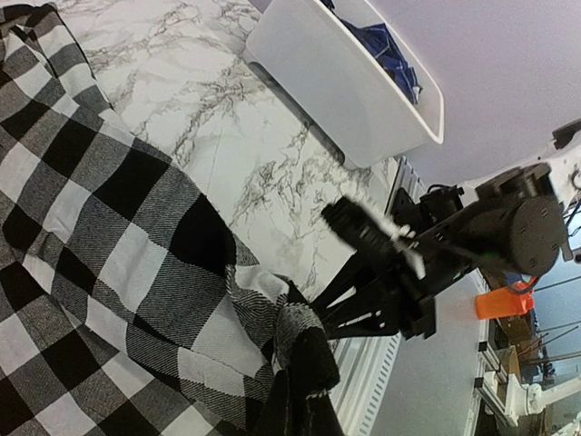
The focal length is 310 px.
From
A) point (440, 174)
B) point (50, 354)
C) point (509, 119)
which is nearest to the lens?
point (50, 354)

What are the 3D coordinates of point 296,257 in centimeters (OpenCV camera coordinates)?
(0.0, 4.2, 38.7)

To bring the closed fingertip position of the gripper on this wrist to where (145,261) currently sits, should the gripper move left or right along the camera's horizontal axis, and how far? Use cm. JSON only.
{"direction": "left", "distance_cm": 11.6}

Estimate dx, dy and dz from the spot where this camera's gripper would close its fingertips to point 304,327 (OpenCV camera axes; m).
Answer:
(0.002, -0.018, 0.007)

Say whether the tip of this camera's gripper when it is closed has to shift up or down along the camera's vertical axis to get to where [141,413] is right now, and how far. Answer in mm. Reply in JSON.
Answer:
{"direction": "down", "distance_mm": 108}

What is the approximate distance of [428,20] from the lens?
0.483 metres

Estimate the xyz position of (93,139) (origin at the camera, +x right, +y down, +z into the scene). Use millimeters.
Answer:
(-171, -71, 212)

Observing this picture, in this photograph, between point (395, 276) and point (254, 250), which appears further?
point (254, 250)

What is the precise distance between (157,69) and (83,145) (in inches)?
7.52

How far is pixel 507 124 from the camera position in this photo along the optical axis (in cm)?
54.2

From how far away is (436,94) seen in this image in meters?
0.541

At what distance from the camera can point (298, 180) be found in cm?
43.6

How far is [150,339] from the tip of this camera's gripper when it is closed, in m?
0.158

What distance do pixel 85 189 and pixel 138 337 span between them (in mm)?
123

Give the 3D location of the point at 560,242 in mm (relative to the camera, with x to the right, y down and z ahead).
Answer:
(200, 14, 172)

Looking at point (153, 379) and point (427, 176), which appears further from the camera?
point (427, 176)

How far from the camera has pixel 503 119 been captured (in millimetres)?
539

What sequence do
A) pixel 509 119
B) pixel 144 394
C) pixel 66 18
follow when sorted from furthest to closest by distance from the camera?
1. pixel 509 119
2. pixel 66 18
3. pixel 144 394

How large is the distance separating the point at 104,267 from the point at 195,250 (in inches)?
2.90

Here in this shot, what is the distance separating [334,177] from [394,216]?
16.5 centimetres

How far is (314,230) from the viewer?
0.424m

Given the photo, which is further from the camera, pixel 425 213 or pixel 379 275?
pixel 425 213

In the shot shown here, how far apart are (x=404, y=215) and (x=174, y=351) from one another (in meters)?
0.470

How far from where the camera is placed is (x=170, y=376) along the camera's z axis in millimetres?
204

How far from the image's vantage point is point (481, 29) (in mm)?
442

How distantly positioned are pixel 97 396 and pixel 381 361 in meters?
0.384

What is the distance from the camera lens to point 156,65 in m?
0.341
